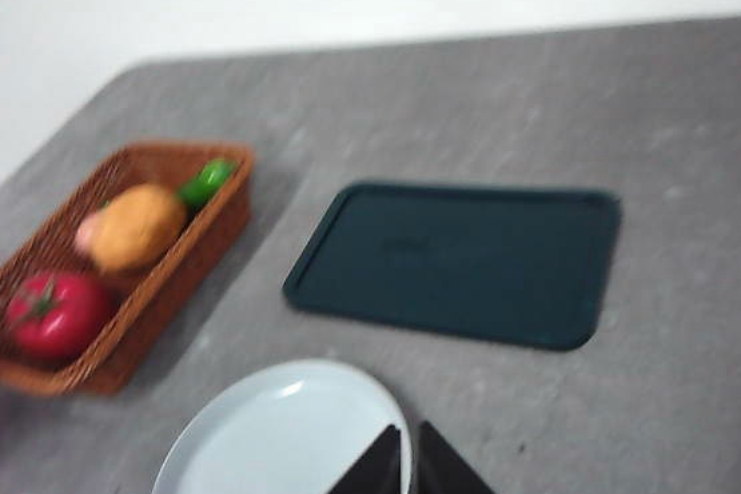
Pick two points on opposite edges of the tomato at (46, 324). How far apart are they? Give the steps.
True size ≈ 8.0 cm
Edge pixels: (24, 353), (86, 276)
Size in pixels = sqrt((86 - 24)^2 + (353 - 276)^2) = 99 px
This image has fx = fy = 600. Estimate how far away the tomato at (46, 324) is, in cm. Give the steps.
Distance from the camera = focal length * true size / size in pixels = 600 * 8.0 / 99 = 48.5 cm
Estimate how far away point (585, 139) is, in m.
0.562
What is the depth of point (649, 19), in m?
0.657
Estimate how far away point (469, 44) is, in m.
0.727
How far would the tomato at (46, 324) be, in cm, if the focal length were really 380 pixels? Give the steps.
Distance from the camera = focal length * true size / size in pixels = 380 * 8.0 / 99 = 30.7 cm
